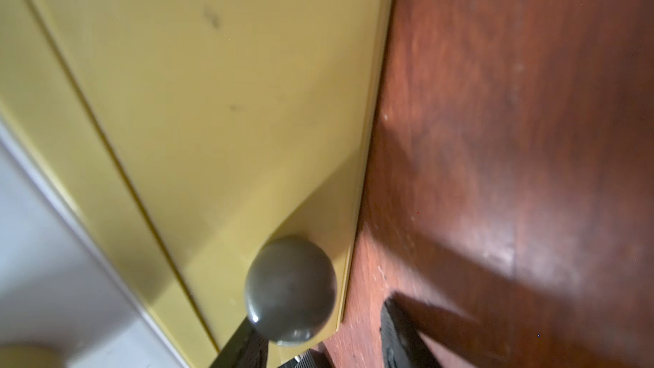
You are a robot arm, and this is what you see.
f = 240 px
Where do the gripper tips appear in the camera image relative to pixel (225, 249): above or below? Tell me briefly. The gripper tips appear below pixel (225, 249) in the camera image.
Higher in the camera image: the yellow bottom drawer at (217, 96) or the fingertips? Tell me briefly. In the camera image, the yellow bottom drawer at (217, 96) appears higher than the fingertips.
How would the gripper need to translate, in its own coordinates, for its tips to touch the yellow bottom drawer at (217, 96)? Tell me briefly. 23 millimeters to the left, 80 millimeters up and 11 millimeters back in the gripper frame.
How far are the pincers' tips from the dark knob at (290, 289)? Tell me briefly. Around 38 millimeters, I'd say.
